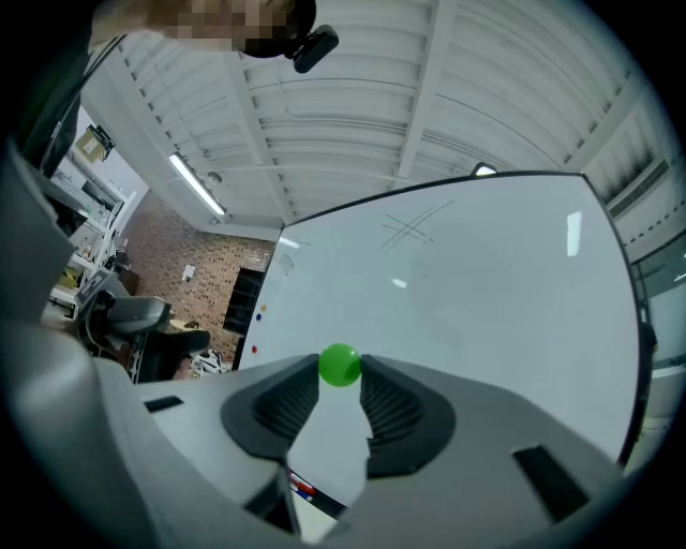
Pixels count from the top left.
<question>As seen in the photo, which lies farther from the camera: point (234, 320) or point (483, 266)?</question>
<answer>Point (234, 320) lies farther out.</answer>
<question>How far is point (228, 267) from me, looking through this camera (m)? A rough figure will do.</question>
<answer>Close to 2.6 meters.</answer>
<question>Looking at this photo, what's the depth of the small green magnet at (340, 364) (m)? A rough figure will do.</question>
<answer>That's 0.1 meters.</answer>
<question>What's the spatial distance between point (234, 320) and the small green magnet at (340, 364) (m)? A rough figure will do.</question>
<answer>About 2.0 meters, straight-line.</answer>
